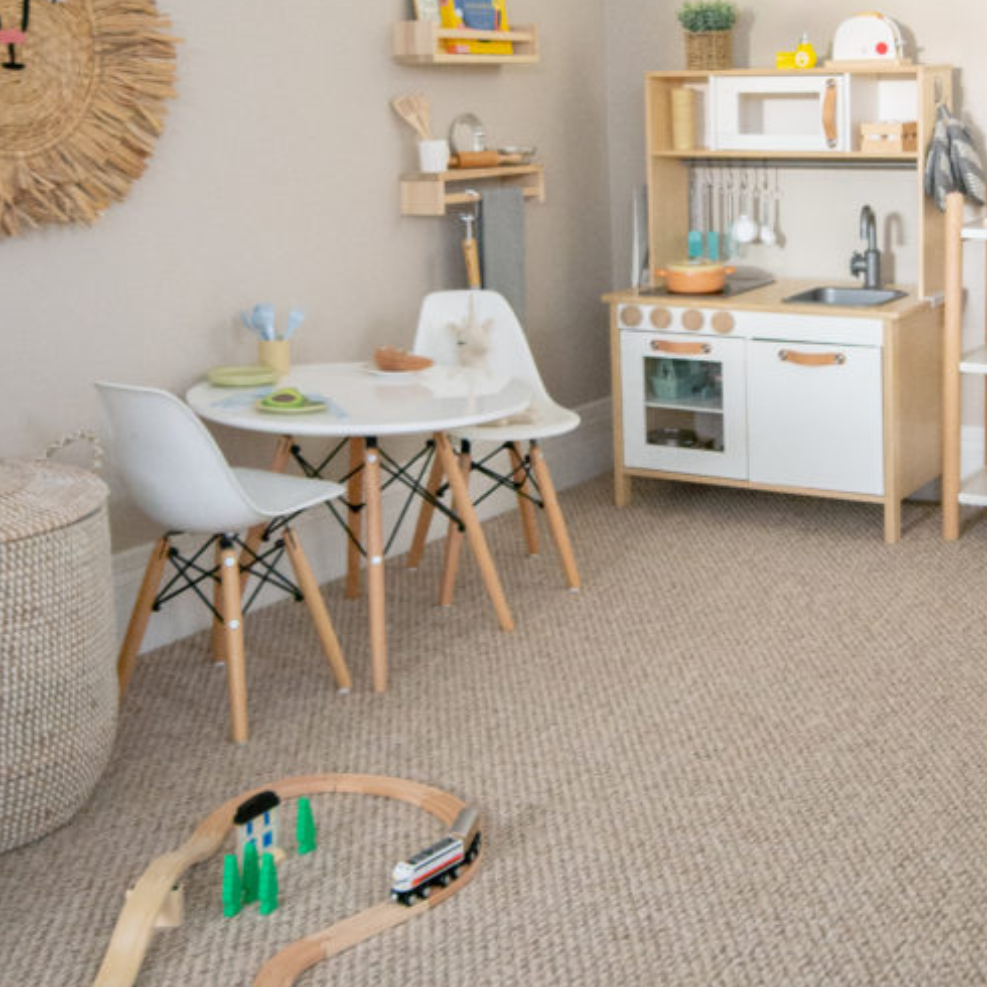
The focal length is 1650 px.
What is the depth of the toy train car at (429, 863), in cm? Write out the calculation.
Opposite edges: (391, 899), (481, 824)
Real span ~ 18.0 cm
Apparent span = sqrt((481 - 391)**2 + (899 - 824)**2) = 117 px
Depth = focal length * real span / apparent span = 1650 * 18.0 / 117 = 253.8 cm
